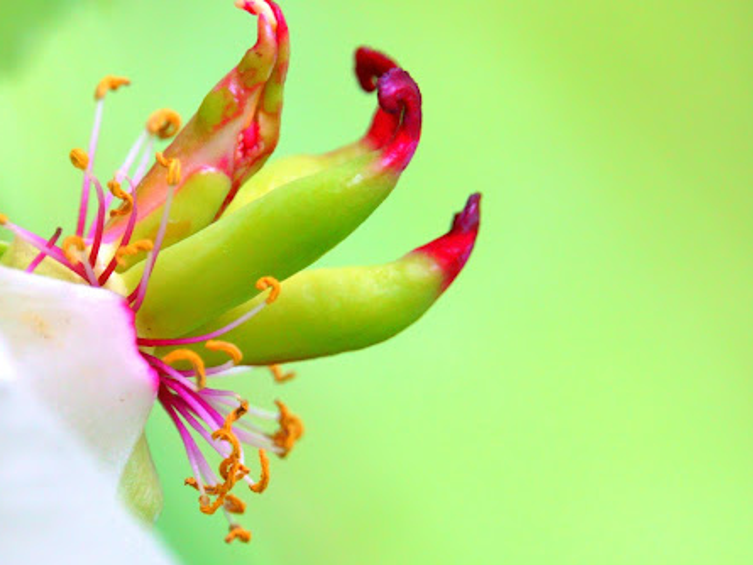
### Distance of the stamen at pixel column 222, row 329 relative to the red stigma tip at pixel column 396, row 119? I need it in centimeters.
2.0 centimeters

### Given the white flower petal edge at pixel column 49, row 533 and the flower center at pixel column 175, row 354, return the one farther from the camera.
the flower center

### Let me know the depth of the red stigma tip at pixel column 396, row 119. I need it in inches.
5.0 inches

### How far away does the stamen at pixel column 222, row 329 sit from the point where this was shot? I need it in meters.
0.130 meters

